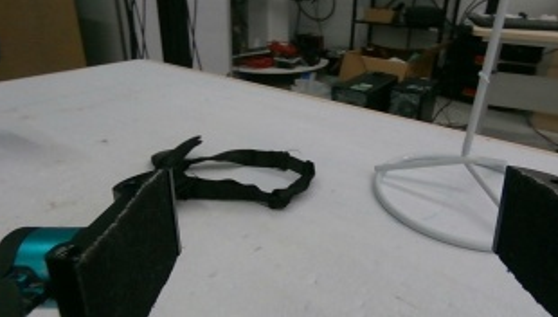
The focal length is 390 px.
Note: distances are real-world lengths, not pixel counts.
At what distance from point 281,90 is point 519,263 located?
1.560 feet

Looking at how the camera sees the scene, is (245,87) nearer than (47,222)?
No

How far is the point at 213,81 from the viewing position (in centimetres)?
58.6

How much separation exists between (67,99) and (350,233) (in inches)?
16.27

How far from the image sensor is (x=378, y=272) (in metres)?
0.216

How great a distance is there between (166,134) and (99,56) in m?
2.229

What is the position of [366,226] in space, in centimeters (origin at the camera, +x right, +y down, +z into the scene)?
(5.8, 4.5, 25.7)

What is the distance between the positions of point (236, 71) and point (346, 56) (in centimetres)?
82.3

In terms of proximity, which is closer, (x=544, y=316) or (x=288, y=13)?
(x=544, y=316)

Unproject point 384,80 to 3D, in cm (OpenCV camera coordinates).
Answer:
(48.9, -36.3, 180.8)

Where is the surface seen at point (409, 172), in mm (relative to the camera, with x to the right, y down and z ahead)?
(111, 12, 327)

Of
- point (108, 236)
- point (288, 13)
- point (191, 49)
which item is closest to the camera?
point (108, 236)

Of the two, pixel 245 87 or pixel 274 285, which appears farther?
pixel 245 87

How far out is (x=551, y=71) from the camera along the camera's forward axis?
2.085 meters

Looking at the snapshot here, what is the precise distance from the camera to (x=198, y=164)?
0.339m

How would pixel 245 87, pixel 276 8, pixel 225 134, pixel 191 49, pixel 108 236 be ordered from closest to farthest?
pixel 108 236 → pixel 225 134 → pixel 245 87 → pixel 191 49 → pixel 276 8

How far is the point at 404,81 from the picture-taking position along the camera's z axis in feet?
6.145

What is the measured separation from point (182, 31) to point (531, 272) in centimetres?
150.6

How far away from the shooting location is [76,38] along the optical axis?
1.909m

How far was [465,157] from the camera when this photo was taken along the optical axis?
0.289 metres

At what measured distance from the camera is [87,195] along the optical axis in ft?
0.948

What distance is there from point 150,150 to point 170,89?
0.691 feet

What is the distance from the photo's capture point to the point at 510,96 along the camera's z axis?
1.658 m
